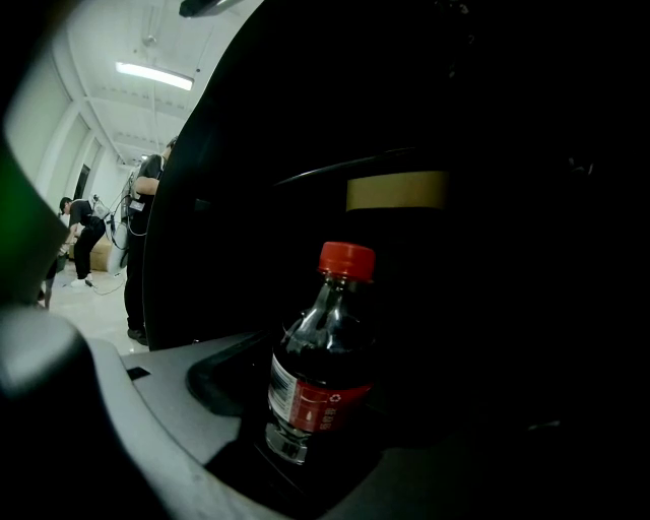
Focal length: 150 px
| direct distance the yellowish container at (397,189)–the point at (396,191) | 0.2 centimeters |
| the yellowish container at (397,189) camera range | 10.5 centimeters |
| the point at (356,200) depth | 12.9 centimeters |
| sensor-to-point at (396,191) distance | 10.5 centimeters |
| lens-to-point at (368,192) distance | 12.1 centimeters |
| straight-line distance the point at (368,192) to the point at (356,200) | 1.2 centimeters |
